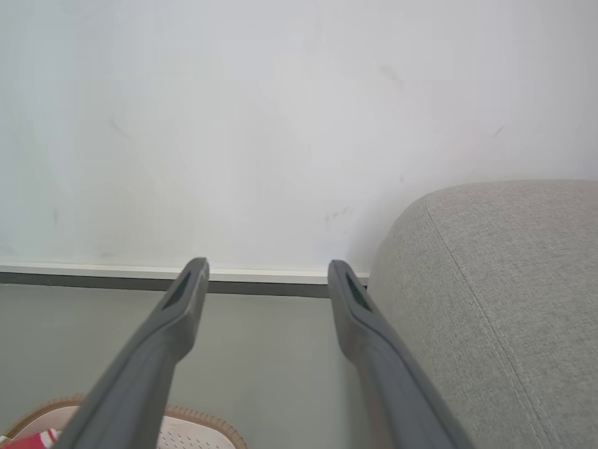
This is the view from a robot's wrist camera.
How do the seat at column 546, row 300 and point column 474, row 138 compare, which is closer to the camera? seat at column 546, row 300
